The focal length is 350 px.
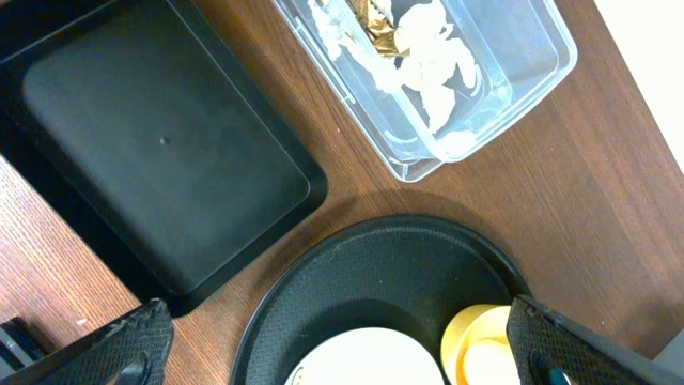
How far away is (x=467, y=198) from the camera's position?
0.411m

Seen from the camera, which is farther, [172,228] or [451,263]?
[451,263]

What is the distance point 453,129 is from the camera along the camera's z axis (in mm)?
398

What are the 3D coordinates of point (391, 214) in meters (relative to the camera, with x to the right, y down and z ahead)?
(0.053, 0.023, 0.383)

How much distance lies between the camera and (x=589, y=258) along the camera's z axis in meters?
0.460

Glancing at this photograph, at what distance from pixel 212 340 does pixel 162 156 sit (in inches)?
6.98

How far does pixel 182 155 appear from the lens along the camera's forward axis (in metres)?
0.320

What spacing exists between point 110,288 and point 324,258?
19.3 centimetres

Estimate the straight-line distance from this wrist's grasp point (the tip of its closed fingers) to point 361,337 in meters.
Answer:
0.288

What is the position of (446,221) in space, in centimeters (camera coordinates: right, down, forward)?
(11.5, 3.2, 38.7)

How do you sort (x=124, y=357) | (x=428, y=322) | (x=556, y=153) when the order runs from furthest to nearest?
(x=556, y=153), (x=428, y=322), (x=124, y=357)

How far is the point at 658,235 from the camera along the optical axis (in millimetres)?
497

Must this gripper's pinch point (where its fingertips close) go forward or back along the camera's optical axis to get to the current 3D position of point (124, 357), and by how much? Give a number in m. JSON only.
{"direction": "back", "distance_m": 0.020}

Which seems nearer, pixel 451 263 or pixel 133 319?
pixel 133 319

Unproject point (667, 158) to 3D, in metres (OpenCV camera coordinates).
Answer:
(0.478, -0.051, 0.506)

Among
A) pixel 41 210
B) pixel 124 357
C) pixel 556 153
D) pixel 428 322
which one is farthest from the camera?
pixel 556 153

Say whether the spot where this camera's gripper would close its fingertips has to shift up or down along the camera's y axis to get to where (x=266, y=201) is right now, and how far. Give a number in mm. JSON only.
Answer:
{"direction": "up", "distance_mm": 26}

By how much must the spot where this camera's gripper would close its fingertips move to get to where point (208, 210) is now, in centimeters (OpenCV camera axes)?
(-12.5, -1.8, 23.1)

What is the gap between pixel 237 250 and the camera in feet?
1.089

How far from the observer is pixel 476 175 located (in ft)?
1.364

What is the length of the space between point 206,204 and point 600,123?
515mm

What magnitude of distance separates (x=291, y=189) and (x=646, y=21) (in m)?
0.515

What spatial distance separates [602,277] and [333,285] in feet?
1.239

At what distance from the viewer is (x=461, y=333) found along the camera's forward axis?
1.178ft

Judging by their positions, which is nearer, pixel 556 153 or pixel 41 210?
pixel 41 210

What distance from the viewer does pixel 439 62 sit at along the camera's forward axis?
1.257ft

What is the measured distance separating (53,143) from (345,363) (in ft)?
1.100
